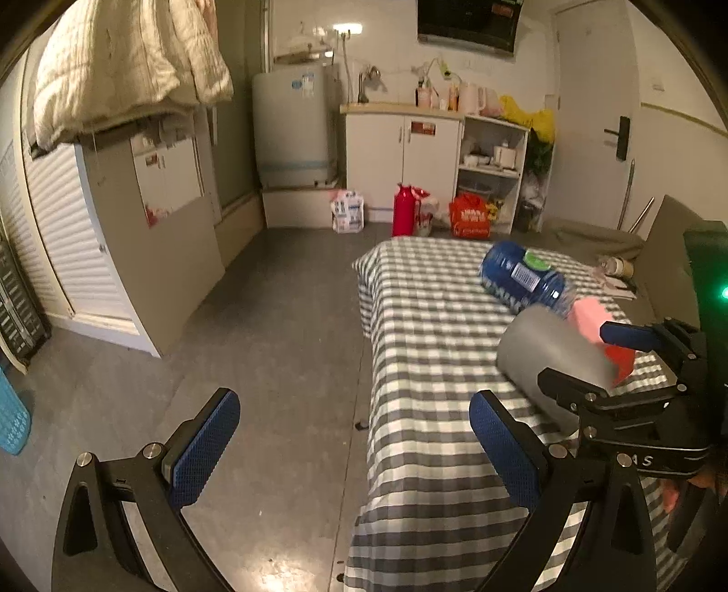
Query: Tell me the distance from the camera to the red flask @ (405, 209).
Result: I'd estimate 1401 millimeters.
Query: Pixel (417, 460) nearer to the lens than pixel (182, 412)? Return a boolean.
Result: true
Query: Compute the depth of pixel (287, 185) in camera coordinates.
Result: Estimated at 1633 millimeters.
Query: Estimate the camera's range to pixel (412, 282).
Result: It's about 345 millimeters away.
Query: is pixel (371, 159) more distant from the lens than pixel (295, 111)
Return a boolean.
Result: true
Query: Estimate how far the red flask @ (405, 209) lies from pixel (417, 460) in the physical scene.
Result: Close to 1407 millimeters.
